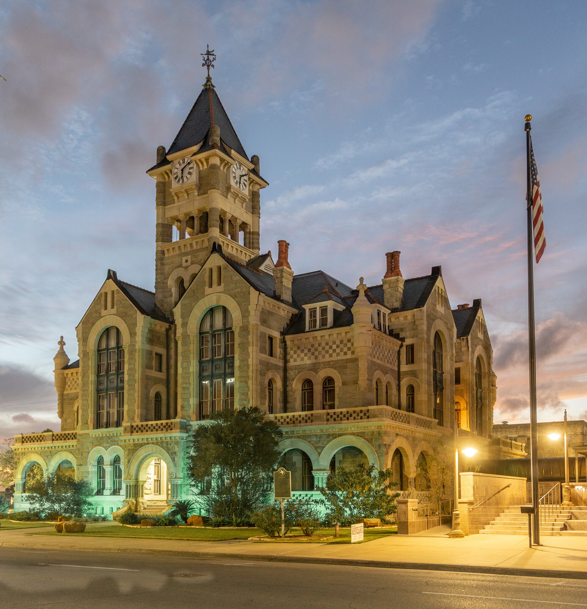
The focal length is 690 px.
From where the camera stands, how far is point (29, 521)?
43.3 meters

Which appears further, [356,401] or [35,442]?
[35,442]

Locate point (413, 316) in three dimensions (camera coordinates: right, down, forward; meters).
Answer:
(8.08, 0.81, 46.59)

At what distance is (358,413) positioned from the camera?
126 feet

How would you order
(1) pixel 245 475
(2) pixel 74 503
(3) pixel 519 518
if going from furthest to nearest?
(2) pixel 74 503 → (1) pixel 245 475 → (3) pixel 519 518

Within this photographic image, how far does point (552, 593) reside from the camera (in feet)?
46.0

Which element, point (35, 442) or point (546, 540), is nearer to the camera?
point (546, 540)

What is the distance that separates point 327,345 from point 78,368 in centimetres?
2451

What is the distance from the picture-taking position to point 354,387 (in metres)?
42.1

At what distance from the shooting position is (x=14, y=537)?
30172mm

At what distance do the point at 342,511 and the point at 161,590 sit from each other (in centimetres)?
1718

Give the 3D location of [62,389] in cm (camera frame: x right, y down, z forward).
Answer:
(-1957, 717, 5859)

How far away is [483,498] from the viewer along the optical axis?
29.0 metres

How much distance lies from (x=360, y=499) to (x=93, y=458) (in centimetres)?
2354

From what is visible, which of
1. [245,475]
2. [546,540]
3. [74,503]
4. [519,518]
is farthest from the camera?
[74,503]

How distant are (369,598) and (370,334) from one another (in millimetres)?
28766

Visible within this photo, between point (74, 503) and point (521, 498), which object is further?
point (74, 503)

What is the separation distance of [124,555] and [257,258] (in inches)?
1286

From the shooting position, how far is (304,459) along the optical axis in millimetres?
41906

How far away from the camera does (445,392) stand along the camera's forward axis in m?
49.2

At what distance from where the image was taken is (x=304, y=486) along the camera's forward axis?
136 feet

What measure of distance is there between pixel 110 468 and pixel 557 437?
30720 millimetres

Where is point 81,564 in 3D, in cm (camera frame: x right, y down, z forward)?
(-610, 746, 1986)
